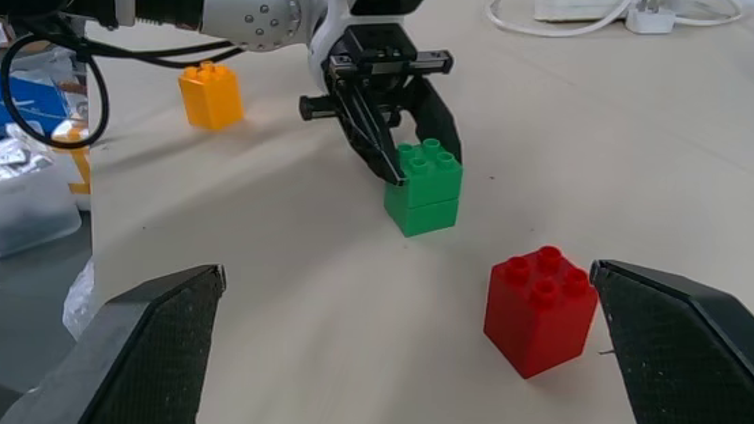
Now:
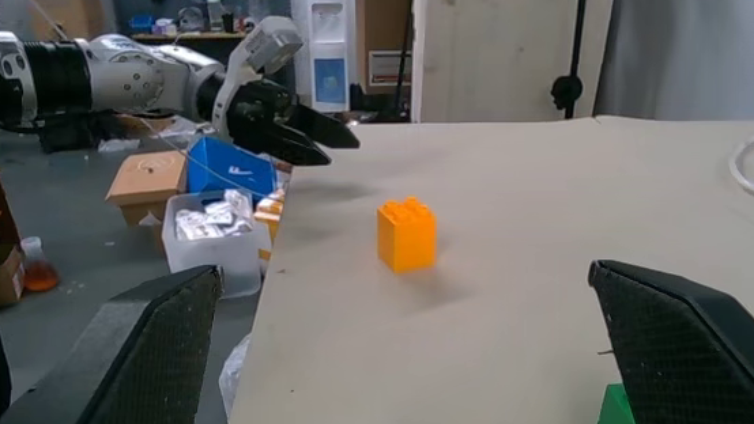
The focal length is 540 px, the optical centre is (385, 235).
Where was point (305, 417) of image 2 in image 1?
[166, 250]
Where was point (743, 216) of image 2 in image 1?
[496, 47]
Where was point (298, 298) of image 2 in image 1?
[131, 171]
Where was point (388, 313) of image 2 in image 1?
[219, 165]
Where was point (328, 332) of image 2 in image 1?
[168, 190]
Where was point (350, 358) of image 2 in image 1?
[193, 203]
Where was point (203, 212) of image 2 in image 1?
out of view
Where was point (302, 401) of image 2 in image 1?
[160, 240]
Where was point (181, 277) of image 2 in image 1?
on the gripper
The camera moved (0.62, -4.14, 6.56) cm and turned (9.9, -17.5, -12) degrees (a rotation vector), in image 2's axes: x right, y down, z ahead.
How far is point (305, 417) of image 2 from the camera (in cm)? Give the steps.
Match in image 1: (166, 250)
Lens distortion: small
With the camera's turn undone = (166, 250) rotated by (-9.9, 17.5, 12) degrees = (331, 313)
Shift in y = 313 − 417 = -104 px
Pixels from centre = 313 − 235 = 78 px
Depth = (focal length × move down − pixels from centre × move ahead) ÷ shift = (540 × (-4.14) − 78 × 6.56) ÷ (-104) = (-2235.6 − 511.68) ÷ (-104) = -2747.28 ÷ (-104) = 26.4 cm
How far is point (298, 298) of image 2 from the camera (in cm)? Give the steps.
Match in image 1: (131, 171)
Lens distortion: small
With the camera's turn undone = (131, 171) rotated by (-9.9, 17.5, 12) degrees = (320, 236)
Shift in y = 236 − 298 = -62 px
Pixels from centre = 236 − 235 = 1 px
Depth = (focal length × move down − pixels from centre × move ahead) ÷ shift = (540 × (-4.14) − 1 × 6.56) ÷ (-62) = (-2235.6 − 6.56) ÷ (-62) = -2242.16 ÷ (-62) = 36.2 cm
